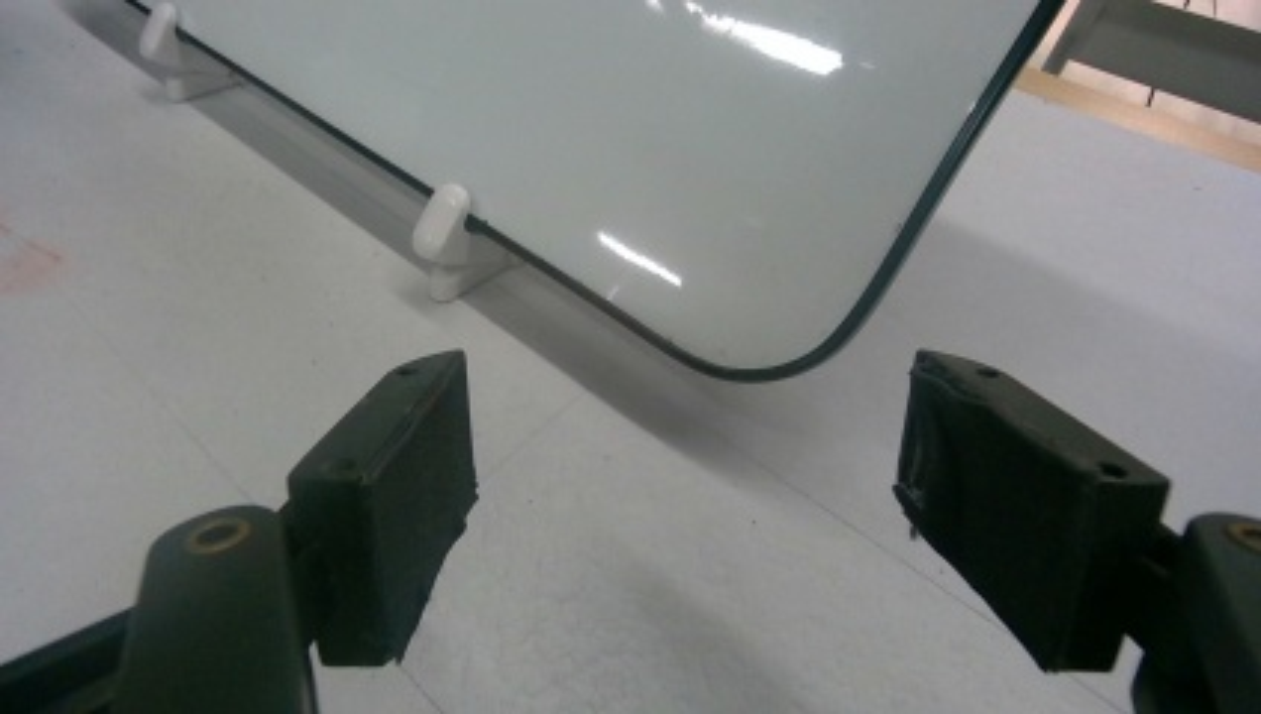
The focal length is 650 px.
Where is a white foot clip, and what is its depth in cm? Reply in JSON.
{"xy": [462, 257], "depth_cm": 19.4}
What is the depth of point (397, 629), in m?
0.071
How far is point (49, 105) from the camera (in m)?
0.256
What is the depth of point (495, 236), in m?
0.185
